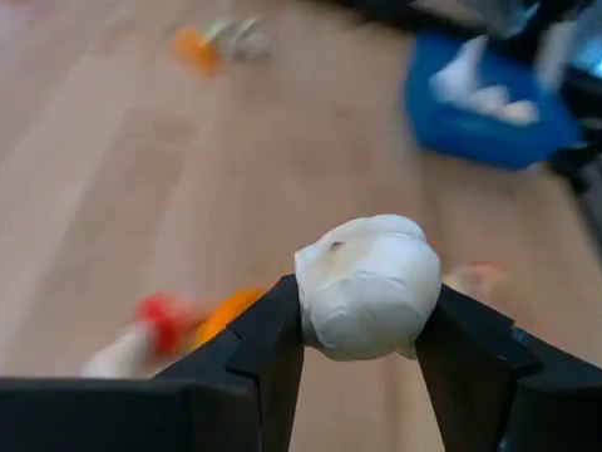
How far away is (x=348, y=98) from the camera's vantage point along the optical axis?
39.3 centimetres

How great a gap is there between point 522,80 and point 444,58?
0.319 feet

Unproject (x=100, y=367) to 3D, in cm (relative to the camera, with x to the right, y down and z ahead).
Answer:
(-8.6, 6.0, 17.6)

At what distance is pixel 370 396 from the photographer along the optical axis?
0.22 meters

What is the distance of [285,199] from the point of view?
288 mm

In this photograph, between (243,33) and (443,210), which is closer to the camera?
(443,210)

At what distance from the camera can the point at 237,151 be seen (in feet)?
1.00

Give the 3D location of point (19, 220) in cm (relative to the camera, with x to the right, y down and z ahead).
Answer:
(-15.0, -0.3, 22.2)

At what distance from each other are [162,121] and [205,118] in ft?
0.10

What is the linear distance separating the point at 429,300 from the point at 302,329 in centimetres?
2.8

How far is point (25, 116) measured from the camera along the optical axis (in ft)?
0.87

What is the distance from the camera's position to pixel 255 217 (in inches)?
10.65

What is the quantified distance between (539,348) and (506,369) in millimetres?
10

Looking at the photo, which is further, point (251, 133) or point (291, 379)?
point (251, 133)

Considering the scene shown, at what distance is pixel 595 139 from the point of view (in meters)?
0.62

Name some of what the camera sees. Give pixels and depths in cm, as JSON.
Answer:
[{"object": "white garlic bulb", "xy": [366, 285], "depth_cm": 8.3}]

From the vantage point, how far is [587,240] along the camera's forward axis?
371 mm
